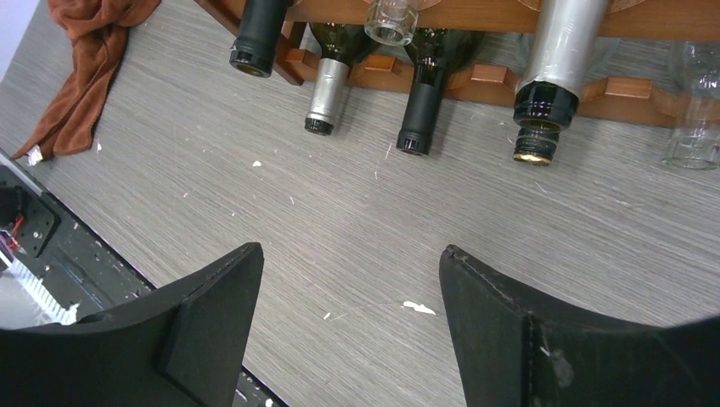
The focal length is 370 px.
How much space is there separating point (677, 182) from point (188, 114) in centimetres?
50.1

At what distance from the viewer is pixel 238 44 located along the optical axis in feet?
0.798

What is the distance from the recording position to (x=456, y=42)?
301 mm

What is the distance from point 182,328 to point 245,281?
0.046 meters

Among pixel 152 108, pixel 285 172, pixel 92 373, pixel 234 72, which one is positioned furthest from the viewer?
pixel 152 108

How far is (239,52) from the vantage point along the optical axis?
0.243 metres

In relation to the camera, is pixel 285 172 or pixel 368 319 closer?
pixel 368 319

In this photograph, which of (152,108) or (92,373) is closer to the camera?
(92,373)

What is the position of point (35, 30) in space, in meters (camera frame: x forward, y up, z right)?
(0.629, 0.308, -0.554)

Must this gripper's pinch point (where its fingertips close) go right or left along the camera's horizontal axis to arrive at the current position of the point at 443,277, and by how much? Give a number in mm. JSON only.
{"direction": "right", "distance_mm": 37}

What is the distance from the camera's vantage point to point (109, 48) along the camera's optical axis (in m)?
0.510

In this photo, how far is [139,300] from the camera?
0.090 metres

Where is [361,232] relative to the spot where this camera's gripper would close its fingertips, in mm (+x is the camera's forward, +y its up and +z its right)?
(206, -6, 8)

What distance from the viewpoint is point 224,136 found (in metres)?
0.436

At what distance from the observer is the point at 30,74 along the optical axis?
2.016 feet

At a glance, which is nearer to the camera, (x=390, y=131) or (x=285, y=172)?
(x=390, y=131)

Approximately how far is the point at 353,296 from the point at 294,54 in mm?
244

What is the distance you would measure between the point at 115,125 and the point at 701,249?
0.655m

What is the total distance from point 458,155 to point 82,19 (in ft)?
1.707

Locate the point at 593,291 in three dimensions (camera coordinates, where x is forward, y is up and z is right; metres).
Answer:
(0.279, -0.064, 0.182)

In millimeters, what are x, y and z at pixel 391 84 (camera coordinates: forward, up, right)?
(348, 118, 34)

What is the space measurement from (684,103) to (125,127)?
0.602 metres

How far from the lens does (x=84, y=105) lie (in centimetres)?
52.4

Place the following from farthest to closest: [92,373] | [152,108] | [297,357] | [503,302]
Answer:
1. [152,108]
2. [297,357]
3. [503,302]
4. [92,373]

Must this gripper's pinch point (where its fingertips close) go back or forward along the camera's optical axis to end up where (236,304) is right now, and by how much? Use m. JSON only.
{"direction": "back", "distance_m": 0.030}

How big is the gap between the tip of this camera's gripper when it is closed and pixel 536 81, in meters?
0.120

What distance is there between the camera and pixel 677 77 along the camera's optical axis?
262 mm
